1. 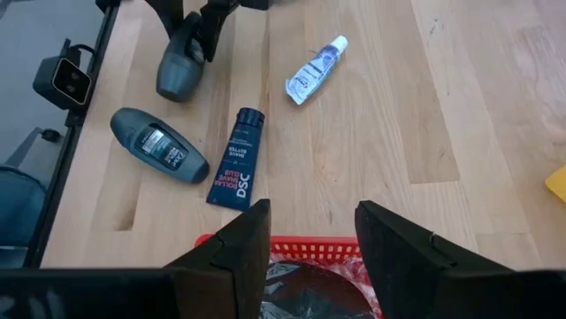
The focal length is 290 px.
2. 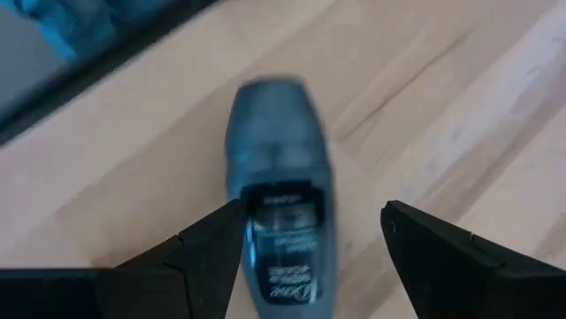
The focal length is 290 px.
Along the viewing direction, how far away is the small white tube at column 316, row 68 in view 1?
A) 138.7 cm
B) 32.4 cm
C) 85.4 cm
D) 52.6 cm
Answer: B)
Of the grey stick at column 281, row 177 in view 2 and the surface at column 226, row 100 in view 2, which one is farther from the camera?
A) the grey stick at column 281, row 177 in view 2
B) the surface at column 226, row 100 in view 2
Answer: B)
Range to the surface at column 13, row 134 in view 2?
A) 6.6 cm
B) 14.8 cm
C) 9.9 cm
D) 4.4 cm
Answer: B)
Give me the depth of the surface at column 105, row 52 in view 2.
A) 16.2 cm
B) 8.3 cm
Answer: A)
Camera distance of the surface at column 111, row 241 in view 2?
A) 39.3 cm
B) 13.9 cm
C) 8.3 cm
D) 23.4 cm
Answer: B)
